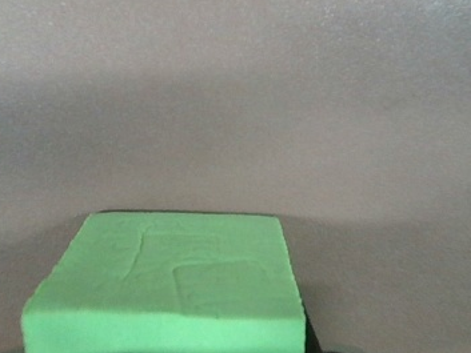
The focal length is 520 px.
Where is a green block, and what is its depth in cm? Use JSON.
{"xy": [163, 329], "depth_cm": 10.3}
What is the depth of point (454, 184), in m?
0.16
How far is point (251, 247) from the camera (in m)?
0.14
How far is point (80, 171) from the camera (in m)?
0.17
